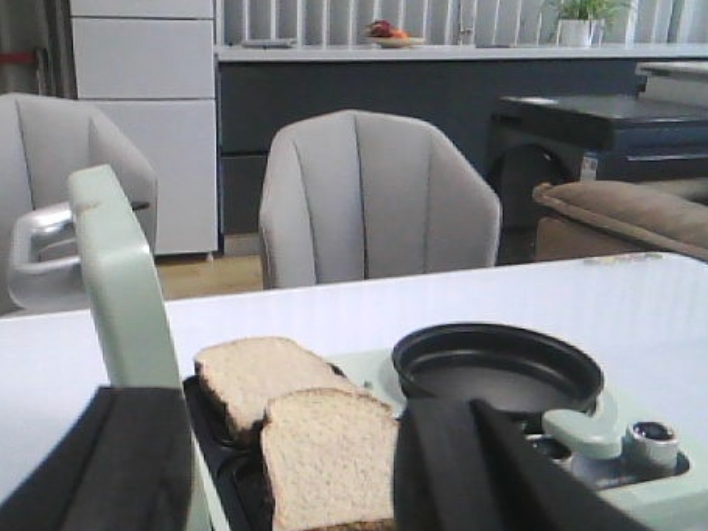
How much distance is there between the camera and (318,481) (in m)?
0.463

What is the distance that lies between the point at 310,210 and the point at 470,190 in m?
0.310

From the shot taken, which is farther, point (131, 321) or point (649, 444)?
point (649, 444)

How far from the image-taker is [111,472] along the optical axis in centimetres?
9.0

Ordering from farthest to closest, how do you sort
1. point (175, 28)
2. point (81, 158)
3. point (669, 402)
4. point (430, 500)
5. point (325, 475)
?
1. point (175, 28)
2. point (81, 158)
3. point (669, 402)
4. point (325, 475)
5. point (430, 500)

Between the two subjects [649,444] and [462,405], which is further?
[649,444]

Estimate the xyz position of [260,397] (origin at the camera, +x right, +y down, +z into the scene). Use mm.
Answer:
(-69, 98, 561)

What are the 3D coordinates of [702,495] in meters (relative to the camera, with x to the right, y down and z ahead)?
(0.222, 0.148, 0.512)

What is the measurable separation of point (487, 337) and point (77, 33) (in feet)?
9.272

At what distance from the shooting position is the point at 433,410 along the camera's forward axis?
109mm

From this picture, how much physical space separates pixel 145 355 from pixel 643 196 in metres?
1.705

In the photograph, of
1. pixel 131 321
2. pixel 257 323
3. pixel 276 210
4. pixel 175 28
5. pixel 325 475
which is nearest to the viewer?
pixel 131 321

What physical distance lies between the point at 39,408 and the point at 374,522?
0.383m

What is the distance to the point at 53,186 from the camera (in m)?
1.673

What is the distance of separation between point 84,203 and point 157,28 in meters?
2.913

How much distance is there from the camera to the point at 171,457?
97 mm

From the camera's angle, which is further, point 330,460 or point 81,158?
point 81,158

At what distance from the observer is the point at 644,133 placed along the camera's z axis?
2.185m

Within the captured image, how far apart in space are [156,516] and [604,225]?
1.879 m

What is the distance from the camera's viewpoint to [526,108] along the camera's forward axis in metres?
2.463

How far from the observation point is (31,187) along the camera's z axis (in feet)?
5.461

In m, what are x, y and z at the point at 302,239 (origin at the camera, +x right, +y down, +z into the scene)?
(-0.097, -0.050, 1.441)

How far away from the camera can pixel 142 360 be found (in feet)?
1.098
